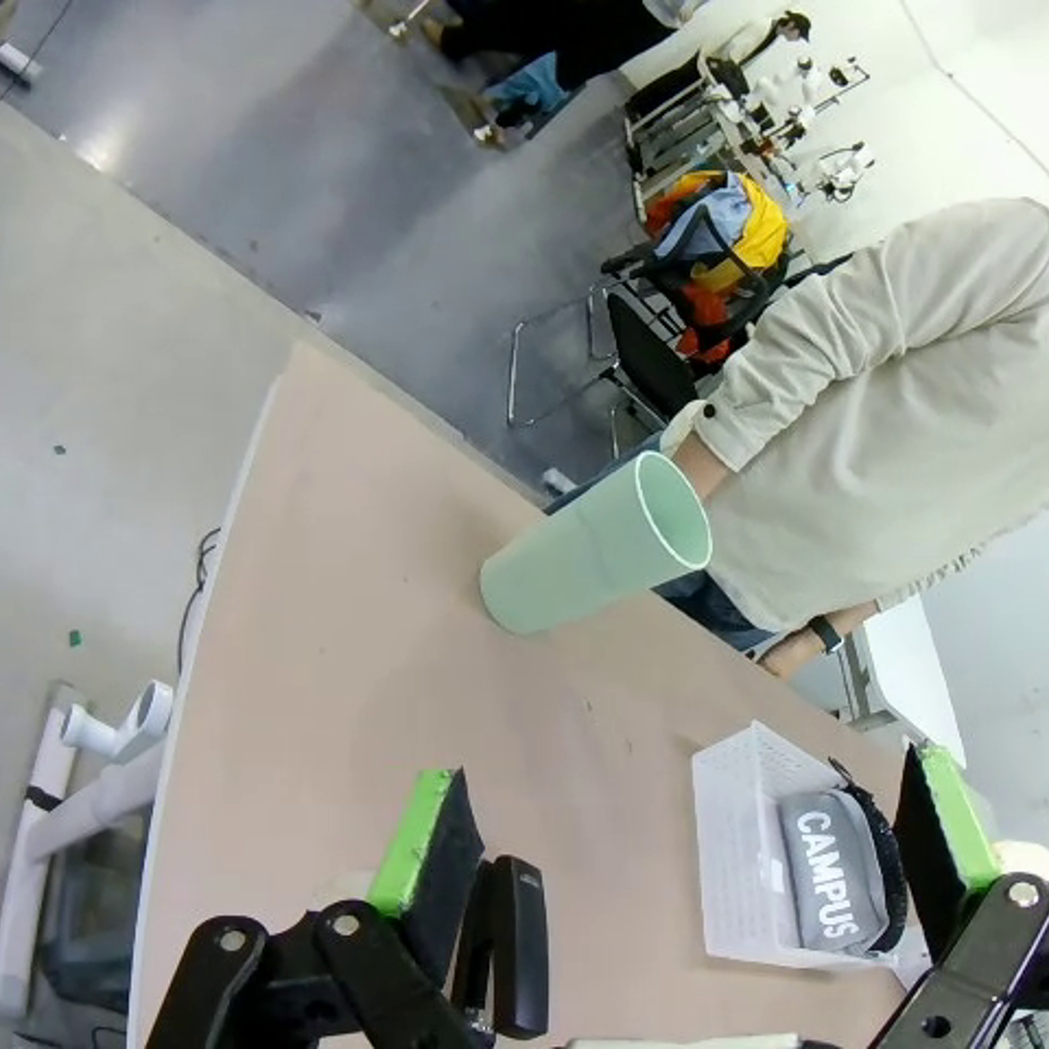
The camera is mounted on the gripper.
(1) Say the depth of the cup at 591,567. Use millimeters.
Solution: About 530 millimeters from the camera.
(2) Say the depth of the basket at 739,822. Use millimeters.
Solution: About 650 millimeters from the camera.
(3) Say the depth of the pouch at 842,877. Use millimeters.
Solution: About 776 millimeters from the camera.
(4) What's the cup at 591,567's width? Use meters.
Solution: roughly 0.074 meters
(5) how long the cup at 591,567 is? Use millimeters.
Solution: I'd say 172 millimeters.
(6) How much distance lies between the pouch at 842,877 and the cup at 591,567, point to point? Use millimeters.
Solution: Around 495 millimeters.
